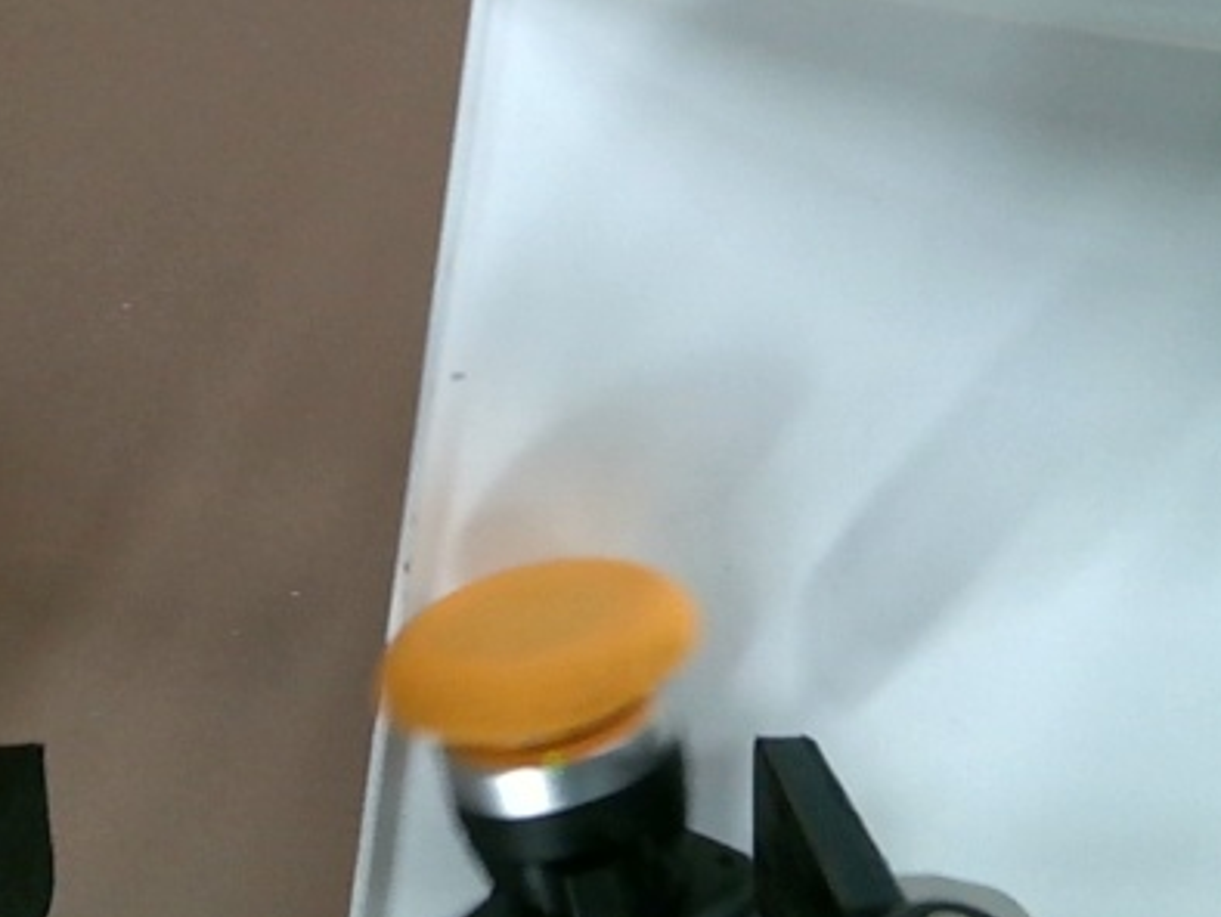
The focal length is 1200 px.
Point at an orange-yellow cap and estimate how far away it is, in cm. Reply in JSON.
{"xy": [543, 652], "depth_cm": 15.5}
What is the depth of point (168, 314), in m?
0.379
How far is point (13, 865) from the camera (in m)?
0.138
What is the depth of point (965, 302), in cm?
17.0
